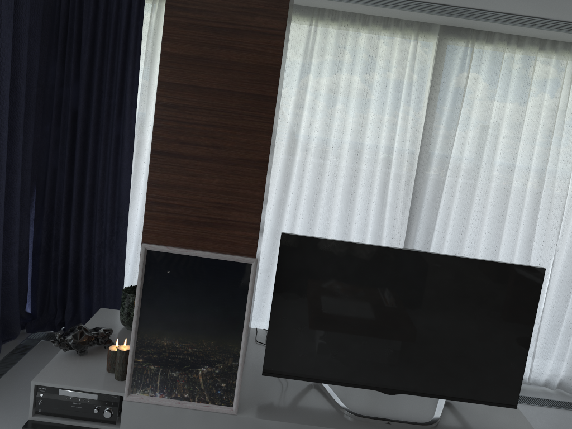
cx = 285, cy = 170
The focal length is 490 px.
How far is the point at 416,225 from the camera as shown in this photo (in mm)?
3632

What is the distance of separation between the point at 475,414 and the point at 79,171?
113 inches

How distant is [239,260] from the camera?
2.11 meters

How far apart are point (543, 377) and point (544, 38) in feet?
8.21

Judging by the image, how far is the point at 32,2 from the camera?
3.17m

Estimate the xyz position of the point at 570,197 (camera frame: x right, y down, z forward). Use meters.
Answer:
(2.05, 0.20, 3.57)

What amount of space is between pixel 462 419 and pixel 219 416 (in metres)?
1.16

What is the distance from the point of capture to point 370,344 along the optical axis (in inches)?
91.7

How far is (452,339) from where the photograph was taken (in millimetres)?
2321

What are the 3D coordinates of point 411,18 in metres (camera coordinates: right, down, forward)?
(0.84, -1.01, 3.29)

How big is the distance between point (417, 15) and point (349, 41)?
515 millimetres

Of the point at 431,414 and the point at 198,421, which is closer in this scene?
the point at 198,421

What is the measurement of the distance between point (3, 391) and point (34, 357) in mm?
388

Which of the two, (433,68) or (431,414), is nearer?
(431,414)

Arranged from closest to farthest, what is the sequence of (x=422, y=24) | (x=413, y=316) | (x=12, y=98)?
1. (x=413, y=316)
2. (x=12, y=98)
3. (x=422, y=24)

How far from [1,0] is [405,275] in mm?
2652

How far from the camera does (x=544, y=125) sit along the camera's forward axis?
3515 mm

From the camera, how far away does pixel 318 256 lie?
2.28m

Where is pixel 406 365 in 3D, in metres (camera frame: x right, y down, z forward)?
(0.57, 0.92, 2.34)

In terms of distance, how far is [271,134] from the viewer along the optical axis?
6.75 ft

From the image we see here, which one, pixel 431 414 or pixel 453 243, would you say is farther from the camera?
pixel 453 243

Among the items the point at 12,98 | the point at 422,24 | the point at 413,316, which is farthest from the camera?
the point at 422,24

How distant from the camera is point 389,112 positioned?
3557 millimetres
